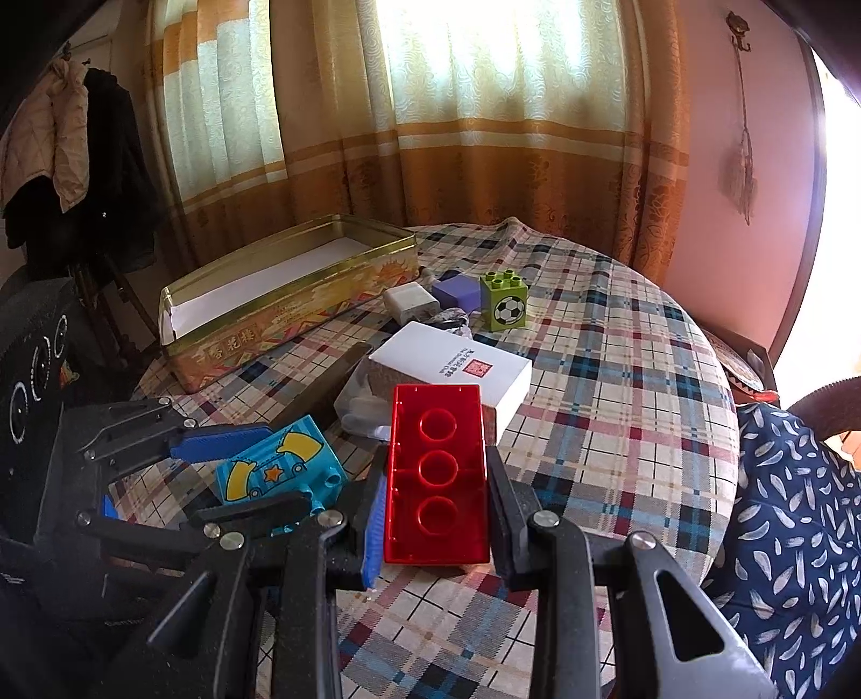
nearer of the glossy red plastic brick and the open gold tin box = The glossy red plastic brick
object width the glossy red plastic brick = 0.031 m
